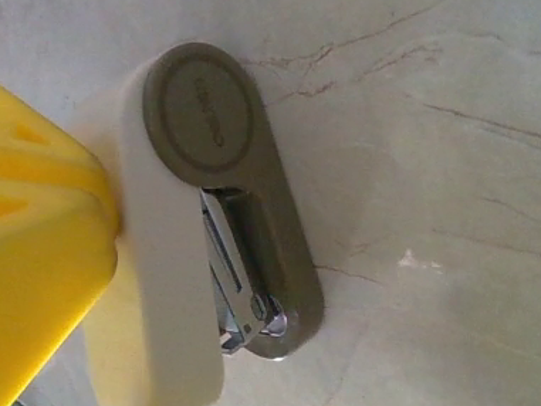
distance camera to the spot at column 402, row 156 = 0.09 m.
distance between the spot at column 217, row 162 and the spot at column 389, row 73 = 0.03 m.
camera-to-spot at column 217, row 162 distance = 0.10 m.
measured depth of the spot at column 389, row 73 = 0.09 m.
